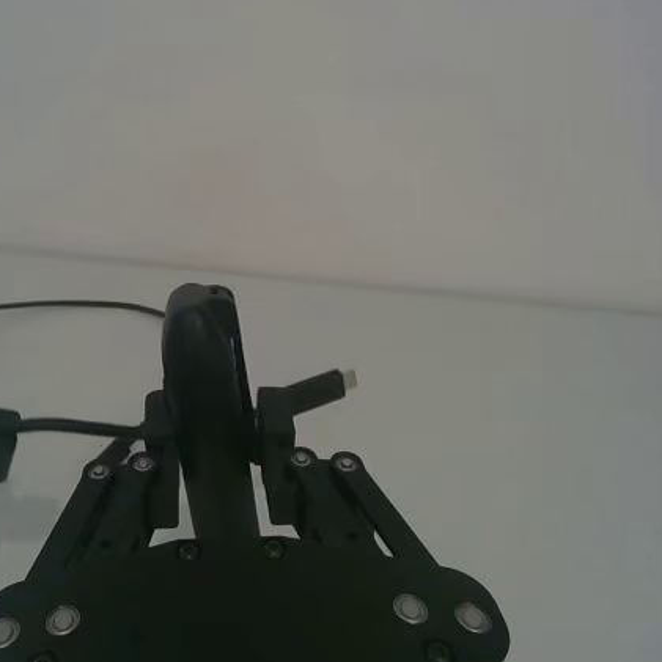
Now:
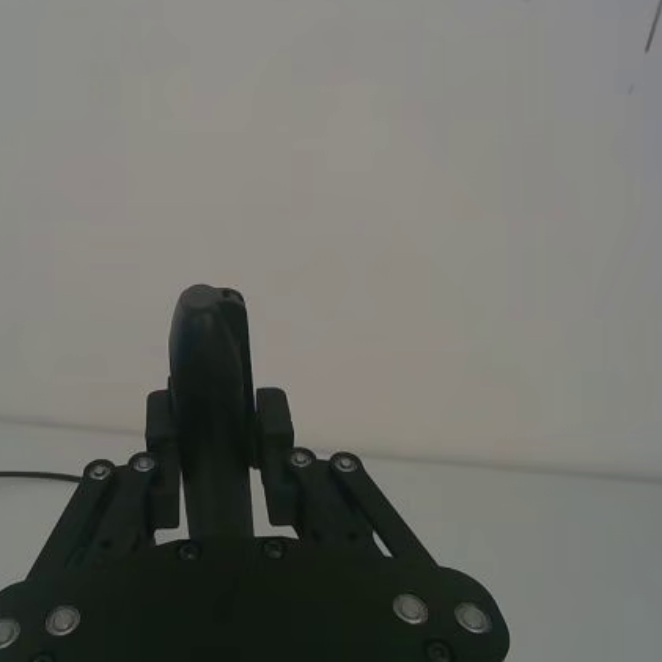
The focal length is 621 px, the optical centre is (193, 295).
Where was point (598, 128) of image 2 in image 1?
out of view
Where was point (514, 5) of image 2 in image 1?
out of view
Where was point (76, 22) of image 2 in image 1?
out of view
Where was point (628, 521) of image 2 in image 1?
out of view
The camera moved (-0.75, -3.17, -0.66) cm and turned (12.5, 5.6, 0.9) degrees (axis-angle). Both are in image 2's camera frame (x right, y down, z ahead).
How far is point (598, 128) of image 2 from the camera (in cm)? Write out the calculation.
Match in image 1: out of view, so can't triangulate
Depth ≈ 40.0 cm
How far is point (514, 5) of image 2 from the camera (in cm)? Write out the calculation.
Match in image 1: out of view, so can't triangulate
Depth ≈ 40.0 cm
